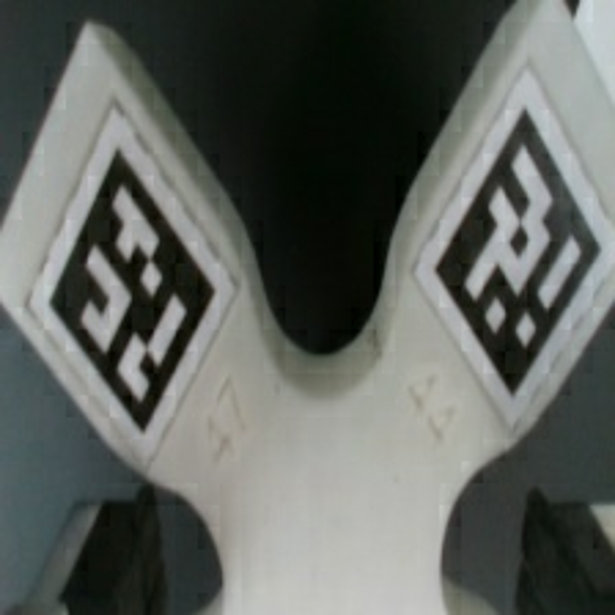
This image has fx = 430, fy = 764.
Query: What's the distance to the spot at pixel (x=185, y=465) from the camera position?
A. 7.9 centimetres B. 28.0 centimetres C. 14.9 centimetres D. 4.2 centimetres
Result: A.
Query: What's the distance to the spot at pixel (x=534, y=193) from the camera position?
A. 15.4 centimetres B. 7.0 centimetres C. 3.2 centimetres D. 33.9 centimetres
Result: B.
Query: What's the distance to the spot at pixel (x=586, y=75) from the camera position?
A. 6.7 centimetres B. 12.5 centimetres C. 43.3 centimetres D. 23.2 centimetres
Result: A.
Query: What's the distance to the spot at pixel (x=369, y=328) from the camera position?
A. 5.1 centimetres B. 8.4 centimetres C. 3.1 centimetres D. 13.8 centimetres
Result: B.
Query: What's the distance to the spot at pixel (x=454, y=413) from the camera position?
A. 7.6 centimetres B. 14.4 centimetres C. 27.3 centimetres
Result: A.
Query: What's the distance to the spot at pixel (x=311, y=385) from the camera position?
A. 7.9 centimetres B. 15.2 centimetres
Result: A.
